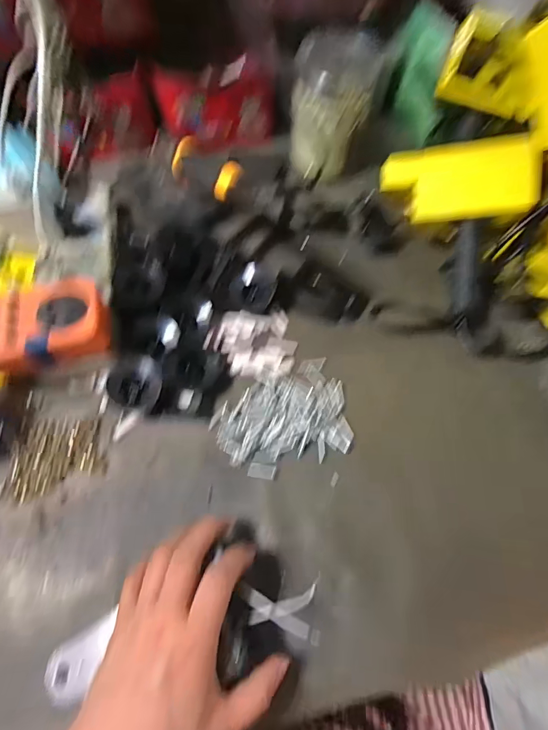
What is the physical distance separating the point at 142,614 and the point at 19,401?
0.221 meters

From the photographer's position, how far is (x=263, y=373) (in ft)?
1.209

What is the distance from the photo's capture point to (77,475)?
1.082ft

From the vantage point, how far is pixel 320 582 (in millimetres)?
289

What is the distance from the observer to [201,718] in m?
0.214

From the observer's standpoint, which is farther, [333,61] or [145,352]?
[333,61]

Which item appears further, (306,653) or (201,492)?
(201,492)

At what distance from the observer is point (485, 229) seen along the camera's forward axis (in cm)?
39.7

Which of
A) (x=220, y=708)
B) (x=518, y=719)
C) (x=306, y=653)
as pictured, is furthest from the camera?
(x=518, y=719)

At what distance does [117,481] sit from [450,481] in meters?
0.278

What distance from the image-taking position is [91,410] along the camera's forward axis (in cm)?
35.1

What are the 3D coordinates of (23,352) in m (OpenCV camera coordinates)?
(-0.201, -0.010, 0.314)

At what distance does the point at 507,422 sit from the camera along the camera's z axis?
0.343m

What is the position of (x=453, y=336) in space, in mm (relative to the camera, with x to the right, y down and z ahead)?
(175, -28, 381)

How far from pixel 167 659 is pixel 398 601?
168 millimetres

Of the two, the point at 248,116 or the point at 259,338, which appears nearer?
the point at 259,338

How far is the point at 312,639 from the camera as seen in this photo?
0.900 ft

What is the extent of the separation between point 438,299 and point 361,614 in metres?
0.296

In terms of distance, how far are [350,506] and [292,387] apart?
112mm

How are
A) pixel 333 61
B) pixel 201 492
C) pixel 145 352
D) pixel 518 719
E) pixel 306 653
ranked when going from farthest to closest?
1. pixel 518 719
2. pixel 333 61
3. pixel 145 352
4. pixel 201 492
5. pixel 306 653

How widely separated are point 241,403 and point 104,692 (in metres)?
0.209

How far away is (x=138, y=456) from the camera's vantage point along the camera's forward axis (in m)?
0.333

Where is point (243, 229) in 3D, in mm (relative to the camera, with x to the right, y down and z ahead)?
(-34, -152, 440)
